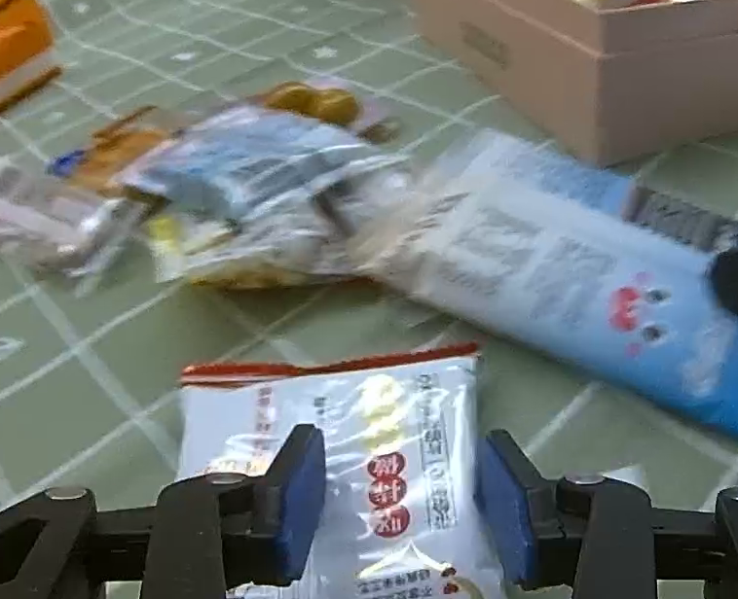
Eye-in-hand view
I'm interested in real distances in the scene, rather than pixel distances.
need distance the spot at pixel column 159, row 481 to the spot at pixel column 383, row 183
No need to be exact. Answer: roughly 0.14 m
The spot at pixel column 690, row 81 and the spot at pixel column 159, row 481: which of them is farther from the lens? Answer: the spot at pixel column 690, row 81
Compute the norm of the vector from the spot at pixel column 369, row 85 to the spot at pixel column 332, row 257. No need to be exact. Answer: roughly 0.17 m
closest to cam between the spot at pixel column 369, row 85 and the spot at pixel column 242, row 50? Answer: the spot at pixel column 369, row 85
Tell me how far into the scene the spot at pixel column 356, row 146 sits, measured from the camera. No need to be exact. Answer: roughly 0.29 m
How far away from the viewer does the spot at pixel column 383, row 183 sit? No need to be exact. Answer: roughly 0.27 m
